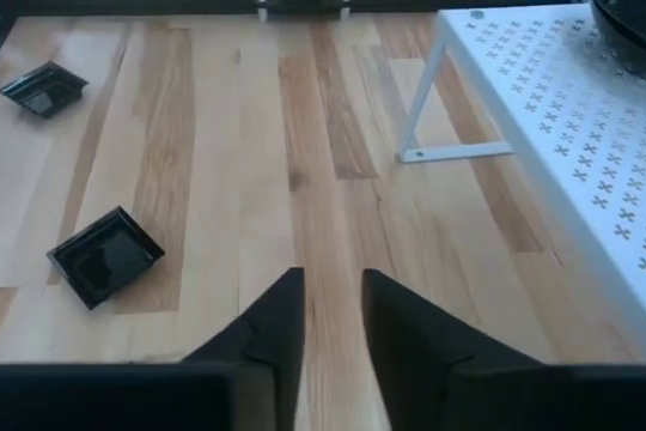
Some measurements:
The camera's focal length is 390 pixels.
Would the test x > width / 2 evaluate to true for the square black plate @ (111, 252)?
no
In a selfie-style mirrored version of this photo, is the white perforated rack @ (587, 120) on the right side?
no
